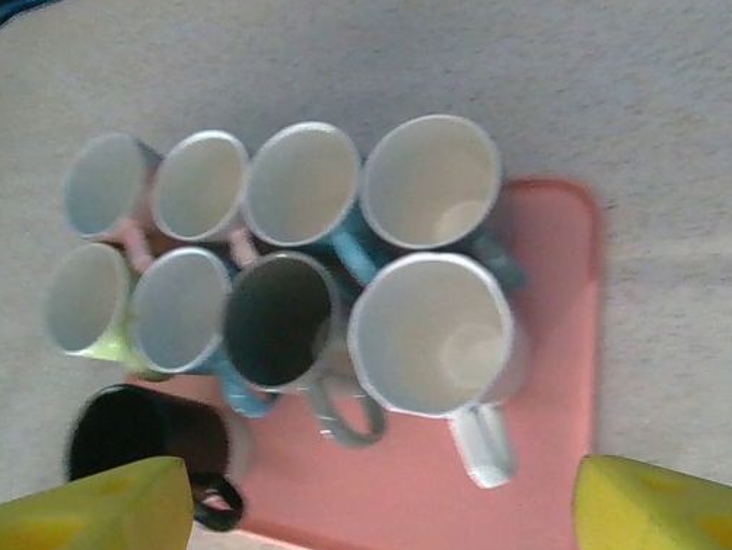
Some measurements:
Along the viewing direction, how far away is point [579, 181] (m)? Close to 0.388 m.
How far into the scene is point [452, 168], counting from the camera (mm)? Roughly 333 mm.
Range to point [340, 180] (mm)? About 362 mm.
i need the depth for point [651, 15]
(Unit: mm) Approximately 397 mm.
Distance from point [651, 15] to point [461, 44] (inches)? Just about 5.4 in.
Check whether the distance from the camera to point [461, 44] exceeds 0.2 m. yes
